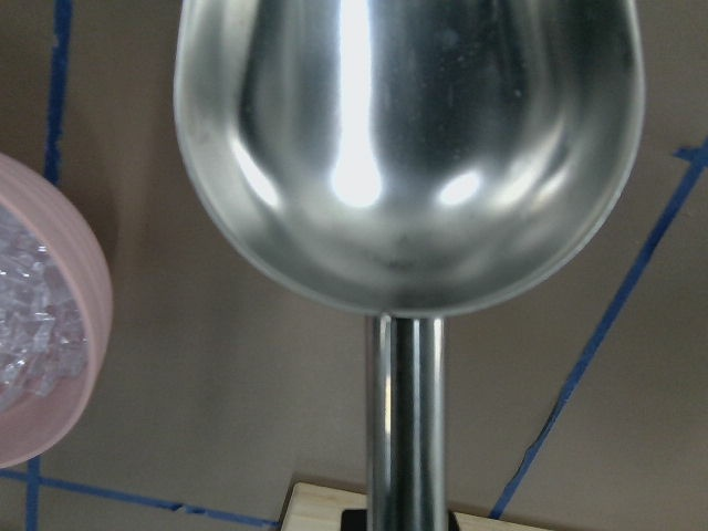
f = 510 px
What's the distance from my viewpoint to the point at x=227, y=403 in cm? Leave out the unit.
Answer:
38.8
camera to the point at x=162, y=164 distance pls
Give it in cm. Leave out the unit.
Answer:
31.7
Compute the depth of the point at x=625, y=208 in camera coordinates. Give it in cm. Leave out the unit.
Answer:
33.9
More than 5 centimeters between the camera and the point at x=474, y=127?
Answer:
Yes
how far the point at x=474, y=127 from the point at x=478, y=166
Give it in cm. Leave out the unit.
Answer:
1.0
Estimate the camera's range to the point at x=595, y=82. Give it in cm. Leave out the unit.
Answer:
12.2
Less than 5 centimeters from the camera: is that where the point at x=478, y=166 is?
Answer:
No
